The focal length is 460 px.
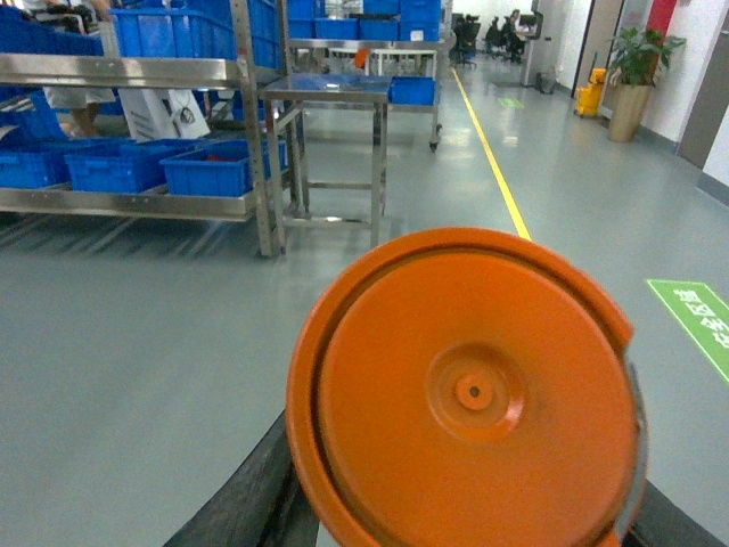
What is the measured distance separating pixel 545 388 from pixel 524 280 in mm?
16

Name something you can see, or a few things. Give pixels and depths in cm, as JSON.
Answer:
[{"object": "round orange cap", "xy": [467, 393], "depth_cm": 6.7}]

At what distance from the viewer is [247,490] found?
0.222 ft

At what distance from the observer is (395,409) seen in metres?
0.067

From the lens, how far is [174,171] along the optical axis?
1.967m

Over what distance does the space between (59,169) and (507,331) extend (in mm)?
2625

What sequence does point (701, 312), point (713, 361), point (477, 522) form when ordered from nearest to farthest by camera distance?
point (477, 522) → point (713, 361) → point (701, 312)

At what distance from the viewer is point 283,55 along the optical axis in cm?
235.6

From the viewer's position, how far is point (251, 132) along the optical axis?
6.274 ft

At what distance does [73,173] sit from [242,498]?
242.0 cm

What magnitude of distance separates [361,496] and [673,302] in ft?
7.759

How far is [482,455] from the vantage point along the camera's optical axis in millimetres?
67

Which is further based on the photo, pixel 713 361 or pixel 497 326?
pixel 713 361

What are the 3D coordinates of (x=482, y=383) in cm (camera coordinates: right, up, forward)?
(1.6, -1.5, 6.7)

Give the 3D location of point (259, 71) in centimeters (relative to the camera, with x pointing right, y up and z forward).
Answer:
(-50.1, 94.6, 201.9)

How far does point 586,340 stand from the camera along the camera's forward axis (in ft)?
0.216

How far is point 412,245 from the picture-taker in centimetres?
6.6

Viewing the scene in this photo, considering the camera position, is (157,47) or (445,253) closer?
(445,253)
